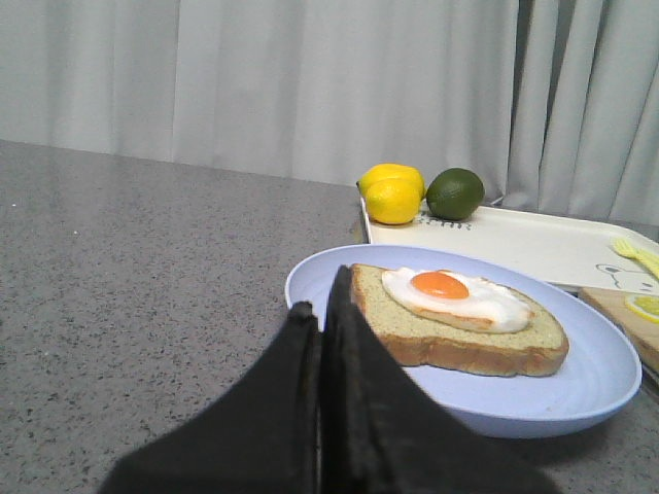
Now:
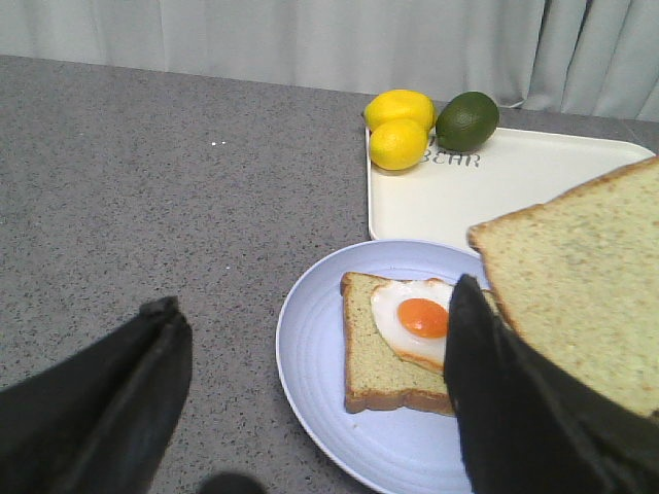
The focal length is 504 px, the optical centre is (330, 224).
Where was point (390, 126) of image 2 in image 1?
[386, 181]
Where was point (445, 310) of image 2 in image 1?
[463, 283]
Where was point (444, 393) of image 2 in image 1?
[471, 341]
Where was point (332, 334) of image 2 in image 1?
hidden
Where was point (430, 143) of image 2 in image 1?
[422, 213]
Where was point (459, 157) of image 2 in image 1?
[451, 224]
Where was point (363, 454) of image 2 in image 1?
hidden
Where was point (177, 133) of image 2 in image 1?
[179, 193]
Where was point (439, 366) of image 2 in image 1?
[465, 318]
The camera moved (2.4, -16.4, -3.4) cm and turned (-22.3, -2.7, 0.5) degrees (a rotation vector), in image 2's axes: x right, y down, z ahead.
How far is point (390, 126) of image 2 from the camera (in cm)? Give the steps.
Match in image 1: (386, 181)
Lens distortion: small
With the camera's turn undone = (386, 181) rotated by (22.3, 2.7, -0.5) degrees = (417, -37)
Parallax in y = -37 - 126 = -163 px
Pixels from centre = -37 - 224 = -261 px
Depth = (focal length * move down - pixels from centre * move ahead) / parallax = (504 * (-16.4) - (-261) * (-3.4)) / (-163) = (-8265.6 - 887.4) / (-163) = -9153 / (-163) = 56.2 cm
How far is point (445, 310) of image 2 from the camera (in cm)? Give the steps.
Match in image 1: (463, 283)
Lens distortion: small
With the camera's turn undone = (463, 283) rotated by (22.3, 2.7, -0.5) degrees = (493, 81)
Parallax in y = 81 - 310 = -229 px
Pixels from centre = 81 - 224 = -143 px
Depth = (focal length * move down - pixels from centre * move ahead) / parallax = (504 * (-16.4) - (-143) * (-3.4)) / (-229) = (-8265.6 - 486.2) / (-229) = -8751.8 / (-229) = 38.2 cm
